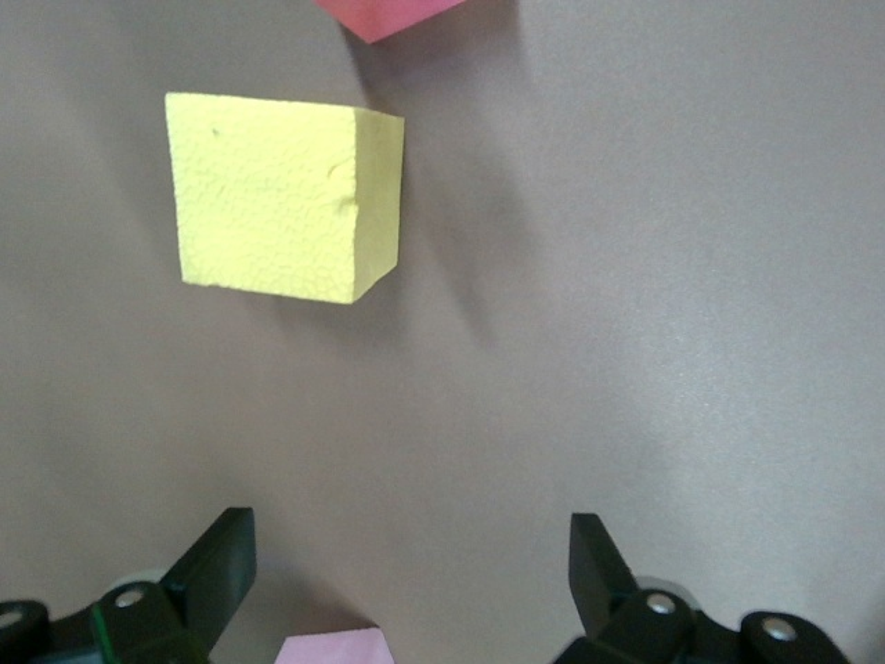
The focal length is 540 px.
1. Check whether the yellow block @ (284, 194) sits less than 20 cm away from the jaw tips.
yep
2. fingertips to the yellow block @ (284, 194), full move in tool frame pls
left: 3.9 cm, then up: 10.5 cm, then forward: 0.6 cm
